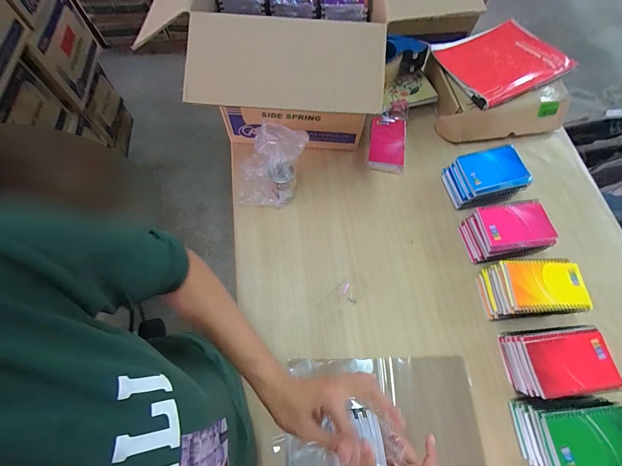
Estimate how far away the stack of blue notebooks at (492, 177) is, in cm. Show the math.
Endpoints: (445, 187), (526, 167)
Real size: about 18.5 cm
Apparent size = sqrt((526 - 445)^2 + (187 - 167)^2) = 83 px
Focal length: about 300 px
Distance = focal length * real size / apparent size = 300 * 18.5 / 83 = 66.9 cm
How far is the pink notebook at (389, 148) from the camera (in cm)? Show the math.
Endpoints: (396, 119), (396, 173)
Real size: about 12.9 cm
Apparent size = 173 - 119 = 54 px
Distance = focal length * real size / apparent size = 300 * 12.9 / 54 = 71.7 cm
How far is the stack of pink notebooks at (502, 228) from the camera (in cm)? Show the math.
Endpoints: (462, 238), (551, 222)
Real size: about 18.6 cm
Apparent size = sqrt((551 - 462)^2 + (238 - 222)^2) = 90 px
Distance = focal length * real size / apparent size = 300 * 18.6 / 90 = 62.0 cm
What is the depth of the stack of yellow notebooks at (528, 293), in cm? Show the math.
Endpoints: (480, 292), (584, 282)
Real size: about 20.0 cm
Apparent size = sqrt((584 - 480)^2 + (292 - 282)^2) = 104 px
Distance = focal length * real size / apparent size = 300 * 20.0 / 104 = 57.7 cm
